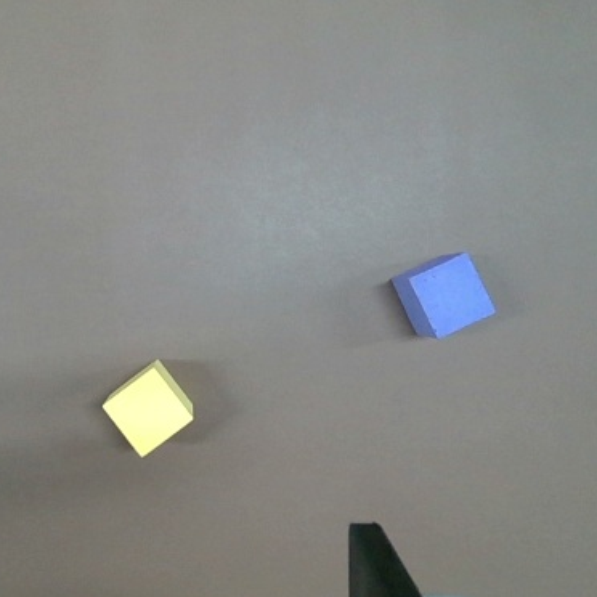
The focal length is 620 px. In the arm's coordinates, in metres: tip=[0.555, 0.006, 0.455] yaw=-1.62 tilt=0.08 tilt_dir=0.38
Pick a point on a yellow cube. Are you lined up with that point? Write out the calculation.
Yellow cube: pixel (150, 408)
Spot straight below the gripper: (209, 347)
Gap right in the picture ≈ -0.054 m
Gap up in the picture ≈ -0.049 m
Picture right, in the arm's axes = (cos(yaw), sin(yaw)) = (cos(-1.62), sin(-1.62)) = (-0.049, -0.999)
Picture up, in the arm's axes = (-sin(yaw), cos(yaw)) = (0.999, -0.049)
Move = gap right × picture right + gap up × picture up = -0.054 × (-0.049, -0.999) + (-0.049) × (0.999, -0.049) = (-0.046, 0.056) m
New position = tip + move = (0.555, 0.006) + (-0.046, 0.056) = (0.509, 0.062) m
Distance to move = √((-0.046)² + 0.056²) = 0.072 m
Lined up (within 0.02 m)? 0.072 ≥ 0.02, so no
